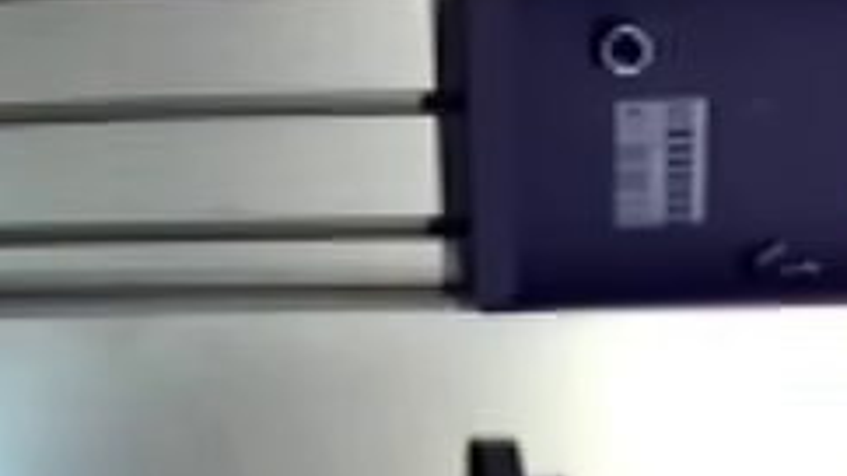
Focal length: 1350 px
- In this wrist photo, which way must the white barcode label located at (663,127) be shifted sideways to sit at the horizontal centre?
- left
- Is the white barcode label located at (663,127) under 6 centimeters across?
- yes
